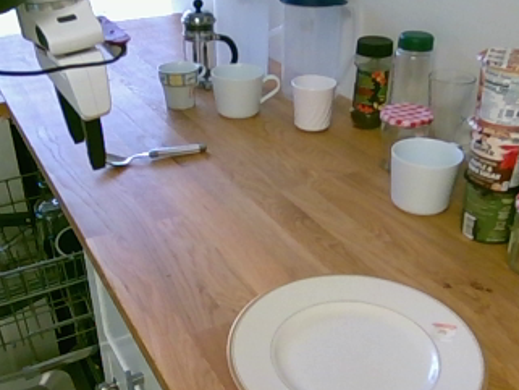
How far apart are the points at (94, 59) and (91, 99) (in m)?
0.045
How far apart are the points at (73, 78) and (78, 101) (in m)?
0.026
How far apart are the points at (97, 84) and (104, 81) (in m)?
0.008
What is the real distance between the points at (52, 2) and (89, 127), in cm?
15.0
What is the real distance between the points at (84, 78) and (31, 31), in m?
0.084
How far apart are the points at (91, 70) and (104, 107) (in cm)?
4.5
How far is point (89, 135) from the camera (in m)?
0.791
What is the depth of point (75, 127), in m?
0.880
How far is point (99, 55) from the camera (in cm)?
71.3
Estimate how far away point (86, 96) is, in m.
0.718
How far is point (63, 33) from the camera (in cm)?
69.3
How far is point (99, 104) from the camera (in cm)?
73.0
